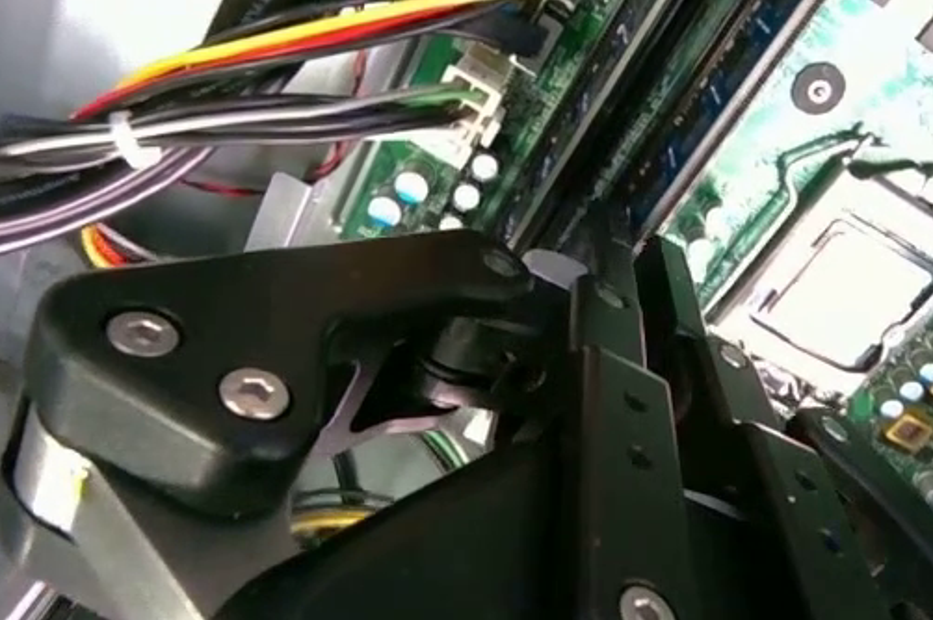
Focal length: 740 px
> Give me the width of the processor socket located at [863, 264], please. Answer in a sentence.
A gripper closing on the processor socket located at [863, 264] needs an opening of about 55 mm.
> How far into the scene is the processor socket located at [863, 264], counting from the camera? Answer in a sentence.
Along the camera's viewing axis, the processor socket located at [863, 264] is 182 mm out.
